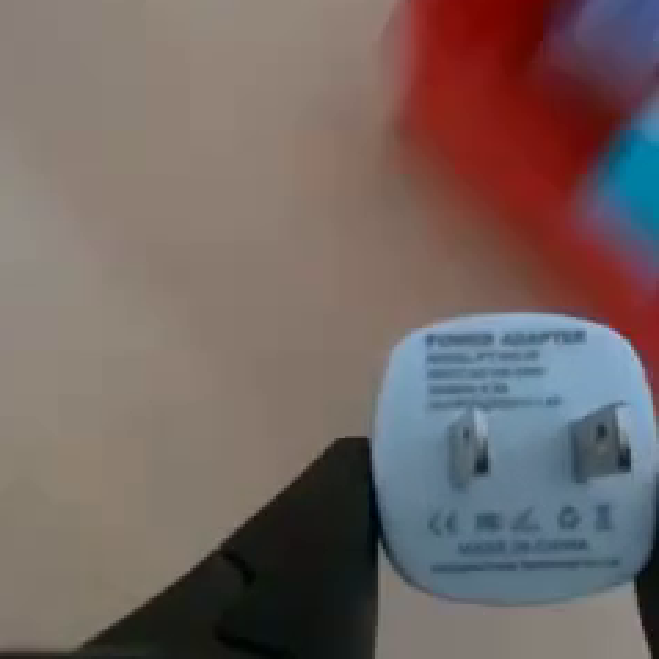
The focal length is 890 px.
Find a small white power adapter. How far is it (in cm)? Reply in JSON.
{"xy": [519, 456], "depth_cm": 9.1}
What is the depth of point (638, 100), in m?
0.20
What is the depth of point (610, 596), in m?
0.21
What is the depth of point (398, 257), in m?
0.20
